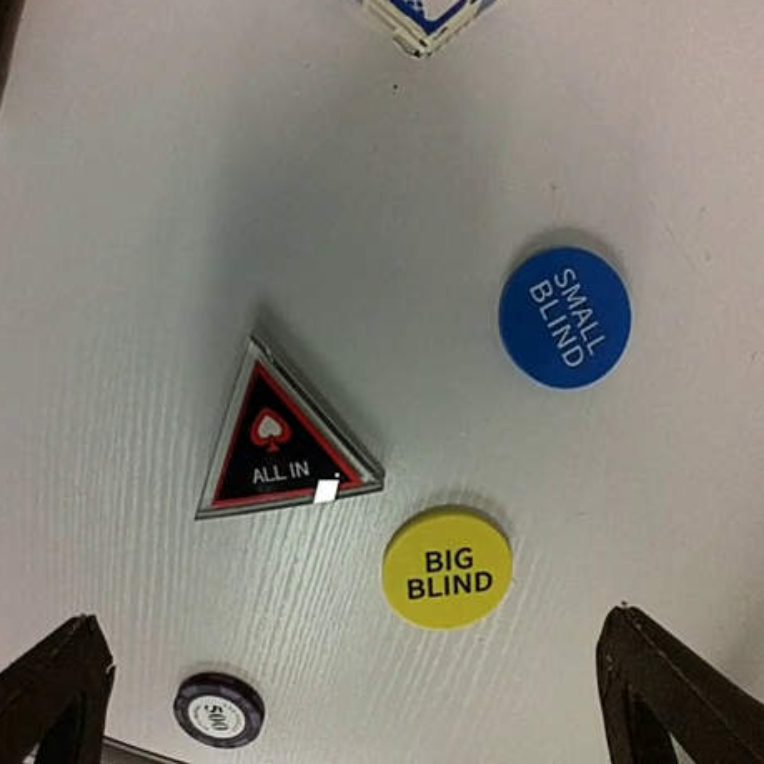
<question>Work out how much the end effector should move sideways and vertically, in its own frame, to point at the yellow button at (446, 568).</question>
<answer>1.4 in right / 2.8 in down</answer>
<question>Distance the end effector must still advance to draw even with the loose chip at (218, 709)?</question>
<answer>2.6 in</answer>
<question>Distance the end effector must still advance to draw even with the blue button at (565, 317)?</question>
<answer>4.7 in</answer>
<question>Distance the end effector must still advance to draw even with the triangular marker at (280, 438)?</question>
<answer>4.1 in</answer>
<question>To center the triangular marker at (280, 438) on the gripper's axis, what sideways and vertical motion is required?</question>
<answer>0.9 in left / 0.9 in down</answer>
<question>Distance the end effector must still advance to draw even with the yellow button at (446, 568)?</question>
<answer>3.5 in</answer>
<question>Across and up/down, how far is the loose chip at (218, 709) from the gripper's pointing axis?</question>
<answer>2.3 in left / 5.6 in down</answer>
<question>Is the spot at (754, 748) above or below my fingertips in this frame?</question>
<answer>below</answer>
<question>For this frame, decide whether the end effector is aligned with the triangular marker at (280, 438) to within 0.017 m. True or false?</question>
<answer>false</answer>
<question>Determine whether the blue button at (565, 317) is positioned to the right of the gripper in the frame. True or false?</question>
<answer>true</answer>
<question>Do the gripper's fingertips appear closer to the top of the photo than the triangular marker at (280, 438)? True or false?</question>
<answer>false</answer>
